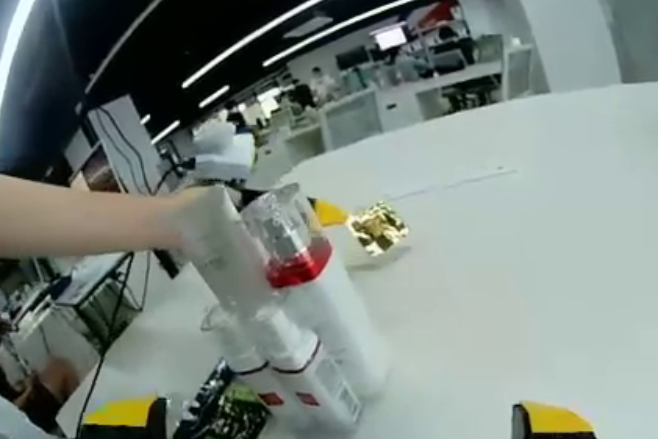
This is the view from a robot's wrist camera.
Q: Find the true width of the gold packet. Tell me briefly.
A: I'd estimate 6.0 centimetres.
Q: Give me the depth of the red collar. Tell me briefly.
A: The depth is 18.7 centimetres.
Q: Estimate the distance from the camera to the gold packet. Tell me briefly.
A: Close to 40.1 centimetres.
